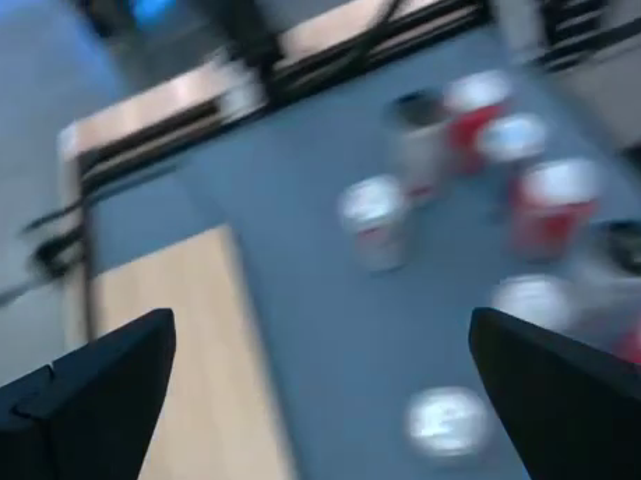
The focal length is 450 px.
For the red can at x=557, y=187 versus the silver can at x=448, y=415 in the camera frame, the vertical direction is up.
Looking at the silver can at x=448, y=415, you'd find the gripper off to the left in this shot.
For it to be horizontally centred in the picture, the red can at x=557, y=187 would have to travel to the left.
